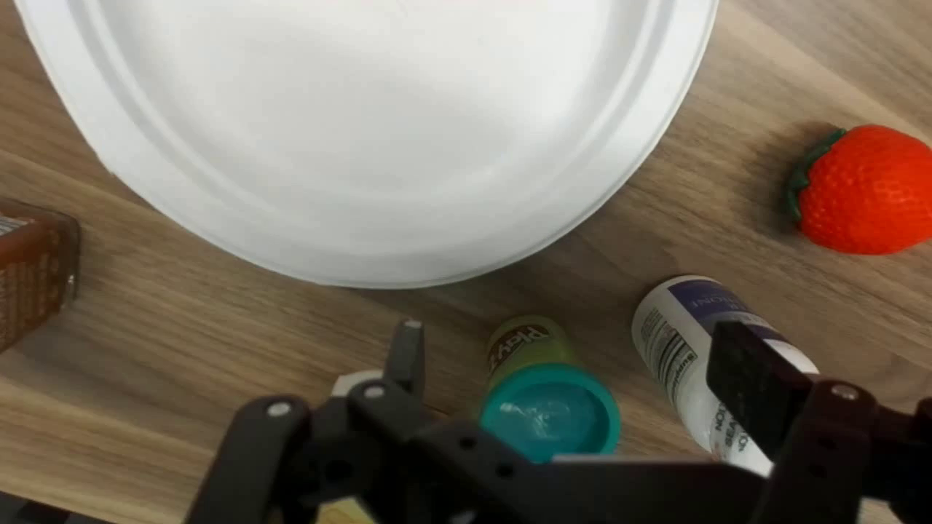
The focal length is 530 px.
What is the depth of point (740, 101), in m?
0.201
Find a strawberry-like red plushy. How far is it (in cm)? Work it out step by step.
Location: (866, 191)
Edge pixels: (857, 126), (857, 254)
Span in the image = 254 − 126 = 128 px
Actual span ≈ 4.5 cm
Distance from the camera = focal length × actual span / span in the image = 530 × 4.5 / 128 = 18.6 cm
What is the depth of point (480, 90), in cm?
19.5
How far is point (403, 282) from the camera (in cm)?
20.3
